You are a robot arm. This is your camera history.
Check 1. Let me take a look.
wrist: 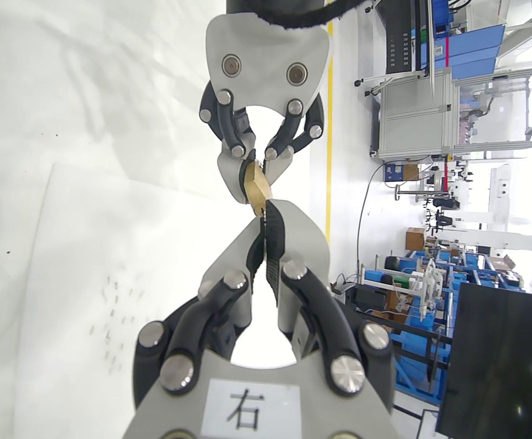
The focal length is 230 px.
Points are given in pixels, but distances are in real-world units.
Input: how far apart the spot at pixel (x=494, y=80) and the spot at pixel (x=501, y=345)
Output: About 2.58 meters
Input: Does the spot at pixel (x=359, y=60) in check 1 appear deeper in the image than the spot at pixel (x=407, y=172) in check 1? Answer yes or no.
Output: No
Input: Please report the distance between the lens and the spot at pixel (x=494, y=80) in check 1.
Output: About 2.24 meters
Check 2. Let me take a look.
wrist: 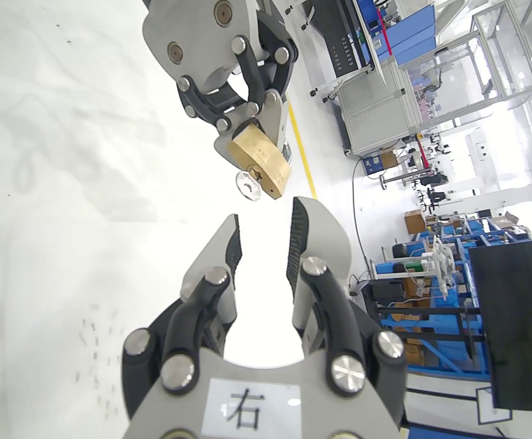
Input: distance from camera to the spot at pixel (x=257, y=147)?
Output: About 0.14 meters
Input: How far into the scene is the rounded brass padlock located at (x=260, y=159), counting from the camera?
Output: About 0.14 meters
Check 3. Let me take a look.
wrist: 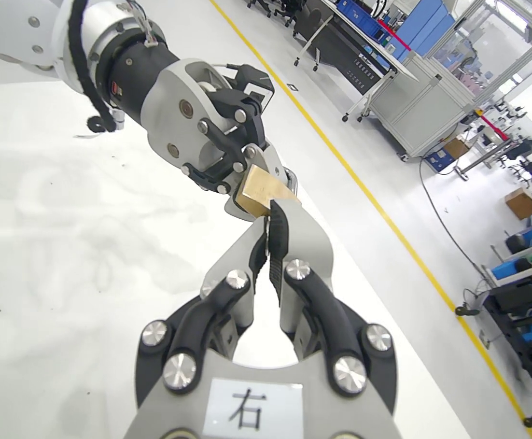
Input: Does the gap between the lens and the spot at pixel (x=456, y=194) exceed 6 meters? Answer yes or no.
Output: No
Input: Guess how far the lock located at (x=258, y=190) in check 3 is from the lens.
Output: About 0.15 meters
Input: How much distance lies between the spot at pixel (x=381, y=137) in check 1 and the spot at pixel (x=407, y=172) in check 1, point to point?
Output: About 0.84 meters
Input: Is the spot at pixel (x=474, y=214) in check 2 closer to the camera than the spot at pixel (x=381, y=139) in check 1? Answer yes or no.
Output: No
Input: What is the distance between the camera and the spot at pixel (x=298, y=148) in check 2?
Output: About 2.22 meters
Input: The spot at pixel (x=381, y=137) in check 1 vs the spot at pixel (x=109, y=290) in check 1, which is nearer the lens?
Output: The spot at pixel (x=109, y=290) in check 1
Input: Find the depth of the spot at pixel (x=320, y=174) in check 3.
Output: About 1.96 meters
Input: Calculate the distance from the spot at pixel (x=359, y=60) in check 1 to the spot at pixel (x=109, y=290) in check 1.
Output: About 3.25 meters
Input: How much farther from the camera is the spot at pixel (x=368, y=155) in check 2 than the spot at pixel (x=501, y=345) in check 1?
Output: 1.86 meters
